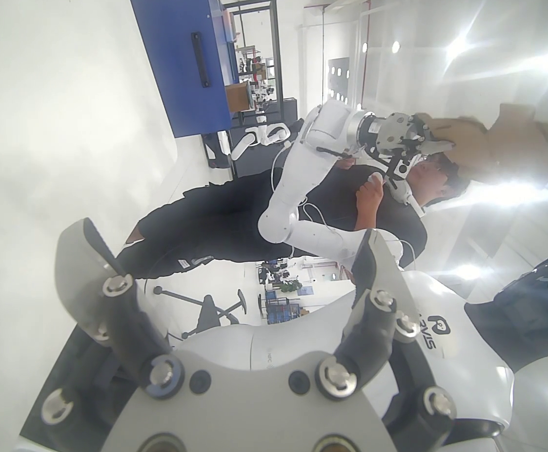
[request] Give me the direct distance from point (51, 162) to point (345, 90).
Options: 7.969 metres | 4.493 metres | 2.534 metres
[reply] 7.969 metres
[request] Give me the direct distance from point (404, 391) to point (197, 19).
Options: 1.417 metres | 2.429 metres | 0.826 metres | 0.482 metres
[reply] 0.826 metres
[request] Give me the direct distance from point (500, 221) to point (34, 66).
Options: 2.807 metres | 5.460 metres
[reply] 5.460 metres
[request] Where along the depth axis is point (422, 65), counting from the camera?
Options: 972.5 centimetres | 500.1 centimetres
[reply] 500.1 centimetres
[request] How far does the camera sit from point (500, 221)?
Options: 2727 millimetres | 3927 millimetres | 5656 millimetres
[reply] 3927 millimetres
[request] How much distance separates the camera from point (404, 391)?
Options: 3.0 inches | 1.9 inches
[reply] 3.0 inches
